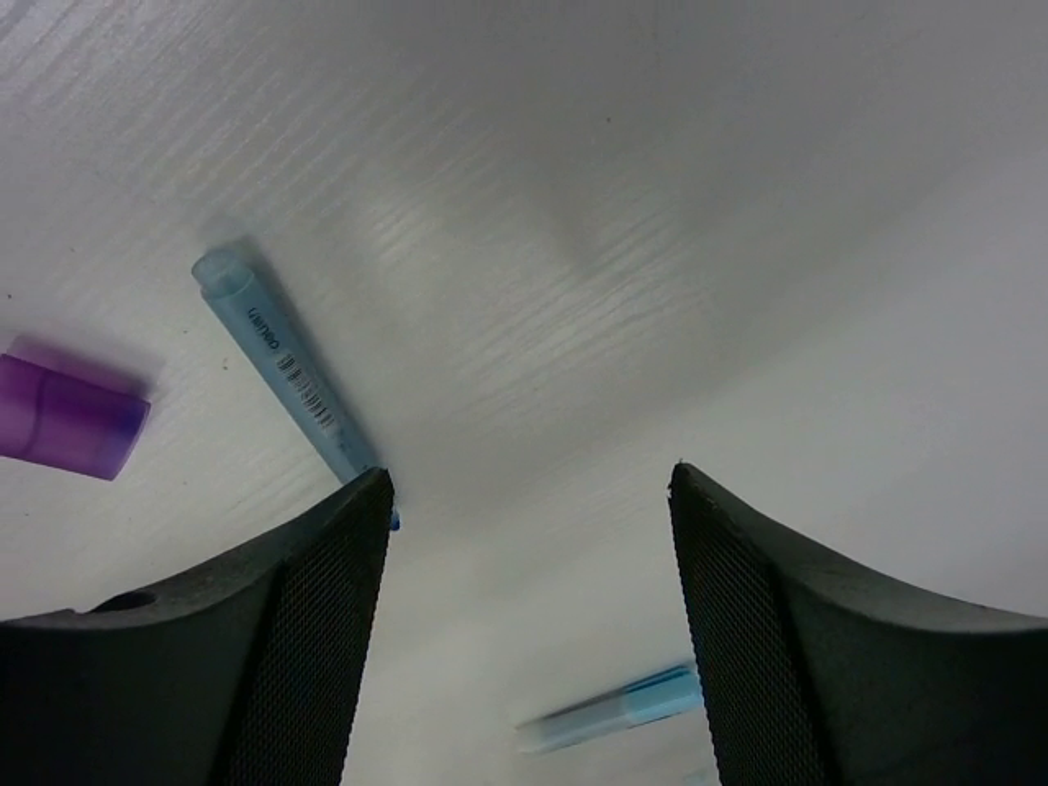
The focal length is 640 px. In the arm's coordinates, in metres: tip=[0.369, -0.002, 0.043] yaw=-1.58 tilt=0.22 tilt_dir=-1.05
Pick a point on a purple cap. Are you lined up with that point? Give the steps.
Purple cap: pixel (71, 424)
Going straight down, the gripper lands at: (502, 375)
Gap right in the image: about -0.099 m
Gap up in the image: about 0.013 m (as if seen from straight overhead; perspective puts the point's pixel below the landing spot)
Image right, in the arm's axes = (cos(yaw), sin(yaw)) = (cos(-1.58), sin(-1.58)) = (-0.009, -1.000)
Image up, in the arm's axes = (-sin(yaw), cos(yaw)) = (1.000, -0.009)
Move = gap right * image right + gap up * image up = -0.099 * (-0.009, -1.000) + 0.013 * (1.000, -0.009) = (0.014, 0.099) m
New position = tip + move = (0.369, -0.002) + (0.014, 0.099) = (0.383, 0.097) m
Distance to move = sqrt(0.014^2 + 0.099^2) = 0.100 m
Lined up (within 0.02 m)? 0.100 >= 0.02, so no
